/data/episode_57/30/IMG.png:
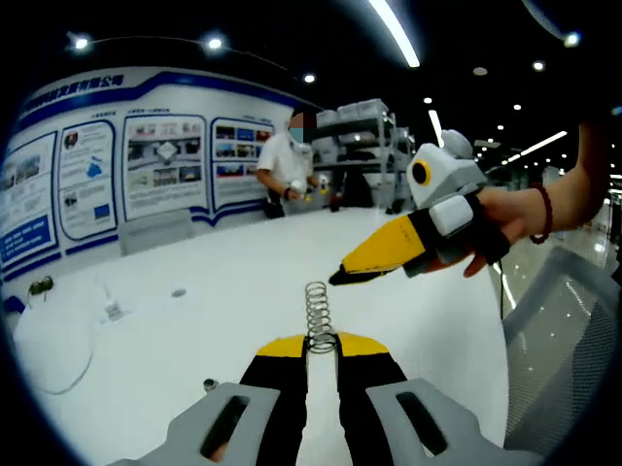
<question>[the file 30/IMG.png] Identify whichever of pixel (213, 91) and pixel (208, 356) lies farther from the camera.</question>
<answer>pixel (213, 91)</answer>
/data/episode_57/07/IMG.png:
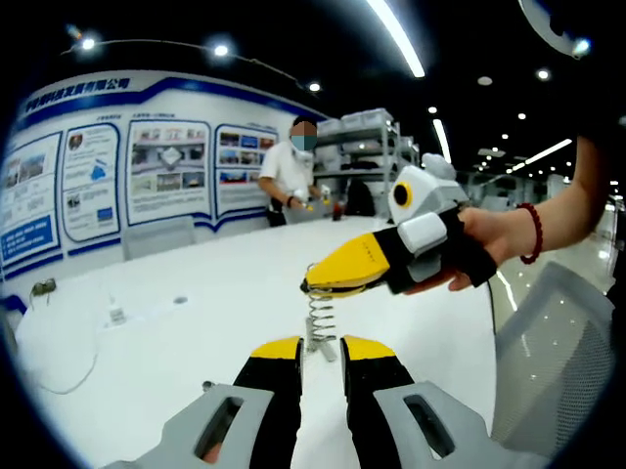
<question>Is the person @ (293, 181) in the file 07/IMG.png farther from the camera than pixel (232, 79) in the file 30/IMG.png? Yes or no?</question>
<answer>No</answer>
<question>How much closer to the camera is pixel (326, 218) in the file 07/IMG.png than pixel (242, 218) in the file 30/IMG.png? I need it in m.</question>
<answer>0.65</answer>
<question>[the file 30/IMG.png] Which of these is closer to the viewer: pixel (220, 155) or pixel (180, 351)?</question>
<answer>pixel (180, 351)</answer>
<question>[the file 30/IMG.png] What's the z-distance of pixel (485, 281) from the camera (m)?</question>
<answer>0.36</answer>
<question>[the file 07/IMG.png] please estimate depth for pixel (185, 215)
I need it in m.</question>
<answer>1.84</answer>
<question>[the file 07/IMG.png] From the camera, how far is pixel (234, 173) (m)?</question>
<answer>2.24</answer>
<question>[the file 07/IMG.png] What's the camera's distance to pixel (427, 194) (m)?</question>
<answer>0.17</answer>
